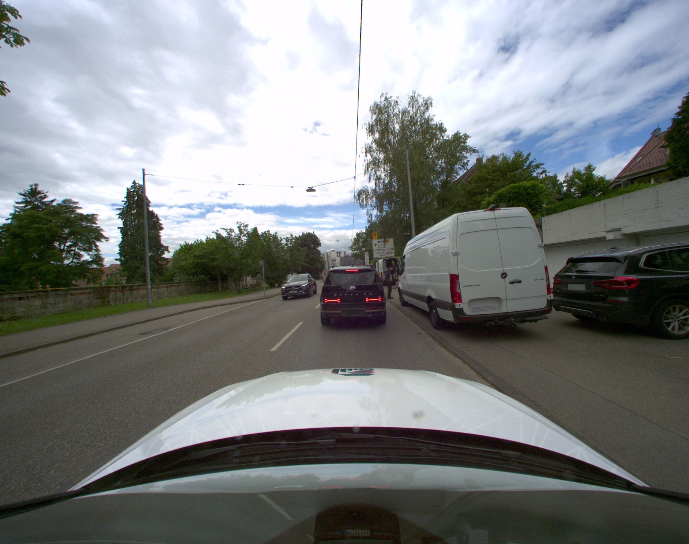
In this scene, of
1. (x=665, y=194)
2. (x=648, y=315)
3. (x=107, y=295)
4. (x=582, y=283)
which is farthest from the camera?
(x=107, y=295)

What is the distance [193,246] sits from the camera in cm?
3009

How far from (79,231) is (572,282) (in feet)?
181

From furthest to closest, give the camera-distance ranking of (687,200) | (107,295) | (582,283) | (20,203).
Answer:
(20,203) > (107,295) > (687,200) > (582,283)

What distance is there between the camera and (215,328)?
26.2 feet

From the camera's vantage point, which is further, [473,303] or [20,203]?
[20,203]

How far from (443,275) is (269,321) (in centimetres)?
565

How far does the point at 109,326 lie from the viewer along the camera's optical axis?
383 inches

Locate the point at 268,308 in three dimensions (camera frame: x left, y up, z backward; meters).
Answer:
(3.89, -1.80, -12.41)

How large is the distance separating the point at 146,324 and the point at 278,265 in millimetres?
23811

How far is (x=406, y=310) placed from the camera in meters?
9.63

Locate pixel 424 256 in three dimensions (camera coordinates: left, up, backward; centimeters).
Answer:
(-203, 38, -695)

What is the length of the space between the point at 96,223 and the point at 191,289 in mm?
30551

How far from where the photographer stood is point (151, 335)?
8.02 m

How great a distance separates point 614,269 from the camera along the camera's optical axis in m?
4.75

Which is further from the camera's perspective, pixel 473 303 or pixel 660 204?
pixel 660 204

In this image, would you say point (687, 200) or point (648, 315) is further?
point (687, 200)

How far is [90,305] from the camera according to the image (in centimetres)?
1507

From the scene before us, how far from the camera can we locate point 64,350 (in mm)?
6682

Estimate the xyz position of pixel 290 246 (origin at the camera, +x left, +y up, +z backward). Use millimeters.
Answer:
(8495, 3354, -36997)

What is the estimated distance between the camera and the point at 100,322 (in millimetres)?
10585

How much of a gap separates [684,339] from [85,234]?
191 ft

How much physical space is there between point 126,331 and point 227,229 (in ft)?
49.3
